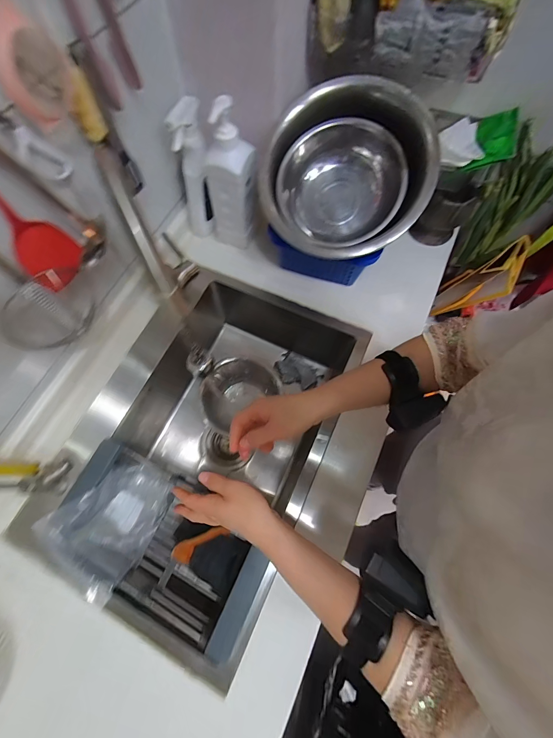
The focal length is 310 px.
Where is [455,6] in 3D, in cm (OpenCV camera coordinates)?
(23.3, -48.0, 40.9)

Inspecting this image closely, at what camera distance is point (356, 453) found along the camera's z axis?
0.579 meters

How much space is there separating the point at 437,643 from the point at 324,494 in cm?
27.1

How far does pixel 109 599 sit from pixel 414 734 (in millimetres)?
438

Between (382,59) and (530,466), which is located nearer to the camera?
(530,466)

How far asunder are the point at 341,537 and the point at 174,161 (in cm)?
75.4

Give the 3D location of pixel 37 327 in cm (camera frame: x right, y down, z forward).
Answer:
(-36.4, -6.3, 43.3)

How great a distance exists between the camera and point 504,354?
1.006 ft

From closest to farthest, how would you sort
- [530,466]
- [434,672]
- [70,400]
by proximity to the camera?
1. [530,466]
2. [434,672]
3. [70,400]

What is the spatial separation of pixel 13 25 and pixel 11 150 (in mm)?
115

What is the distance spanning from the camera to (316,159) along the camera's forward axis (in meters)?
0.582

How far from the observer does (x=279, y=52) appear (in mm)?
490

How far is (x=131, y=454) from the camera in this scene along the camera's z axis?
589 mm

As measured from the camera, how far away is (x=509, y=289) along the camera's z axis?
683 millimetres

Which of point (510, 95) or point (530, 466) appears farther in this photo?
point (510, 95)

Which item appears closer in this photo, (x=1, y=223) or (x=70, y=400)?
(x=1, y=223)

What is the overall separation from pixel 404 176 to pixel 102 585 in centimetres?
84.9

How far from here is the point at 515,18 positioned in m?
0.425

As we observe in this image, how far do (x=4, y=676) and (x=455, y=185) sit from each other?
1.115 m

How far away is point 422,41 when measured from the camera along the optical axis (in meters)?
0.445

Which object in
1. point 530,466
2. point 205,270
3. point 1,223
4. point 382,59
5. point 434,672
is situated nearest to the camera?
point 530,466

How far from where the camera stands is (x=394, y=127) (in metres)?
0.523

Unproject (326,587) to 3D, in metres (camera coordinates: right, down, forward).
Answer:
(0.048, 0.222, 0.326)
